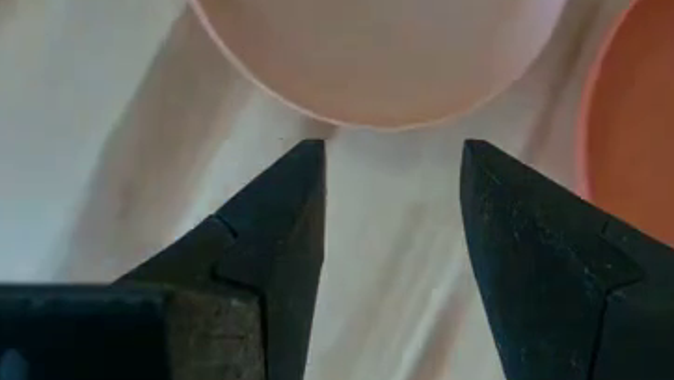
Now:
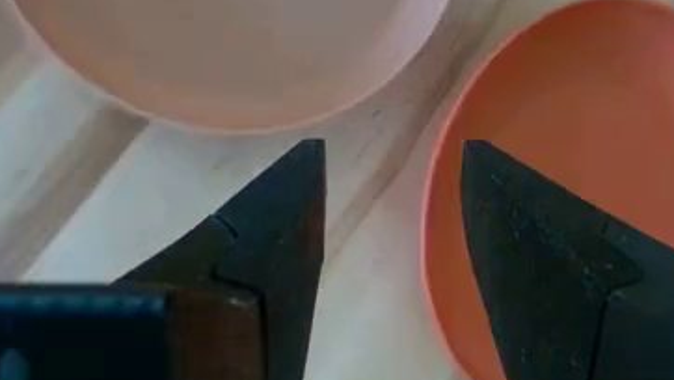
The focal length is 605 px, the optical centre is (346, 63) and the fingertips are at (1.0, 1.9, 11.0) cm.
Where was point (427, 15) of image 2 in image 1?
[552, 2]
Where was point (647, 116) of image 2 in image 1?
out of view
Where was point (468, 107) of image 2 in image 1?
[601, 78]
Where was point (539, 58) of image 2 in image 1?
[653, 21]
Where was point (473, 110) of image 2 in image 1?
[605, 79]
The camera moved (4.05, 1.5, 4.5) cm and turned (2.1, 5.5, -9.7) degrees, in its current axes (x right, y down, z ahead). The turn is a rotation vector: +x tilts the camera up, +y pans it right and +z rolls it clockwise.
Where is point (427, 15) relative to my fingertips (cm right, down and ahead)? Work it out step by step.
Match in image 1: (552, 2)
Lens distortion: small
Corrected for the turn = (552, 2) rotated by (-2.1, -5.5, 9.7) degrees = (494, 55)
Parallax in x = 494 - 427 = 67 px
Pixels from centre = 494 - 346 = 148 px
Depth = (focal length × move right - pixels from centre × move ahead) / parallax = (605 × 4.05 - 148 × 4.5) / 67 = (2450.25 - 666) / 67 = 1784.25 / 67 = 26.6 cm
Right of the camera = (x - centre x) × depth / focal length = (427 - 346) × 26.6 / 605 = 3.6 cm
Down from the camera = (y - centre y) × depth / focal length = (15 - 63) × 26.6 / 605 = -2.1 cm
Offset = (right, down, depth) - fingertips = (3.6, -2.1, 26.6) - (1.0, 1.9, 11.0) = (2.6, -4.0, 15.6) cm
Is that point where the fingertips would close? no
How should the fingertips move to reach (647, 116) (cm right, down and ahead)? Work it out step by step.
Match in image 1: out of view, so can't triangulate
Depth by eye ≈ 31.2 cm
Right of the camera = (x - centre x) × depth / focal length = (647 - 346) × 31.2 / 605 = 15.5 cm
Down from the camera = (y - centre y) × depth / focal length = (116 - 63) × 31.2 / 605 = 2.7 cm
Offset = (right, down, depth) - fingertips = (15.5, 2.7, 31.2) - (1.0, 1.9, 11.0) = (14.5, 0.8, 20.2) cm
Is that point where the fingertips would close? no
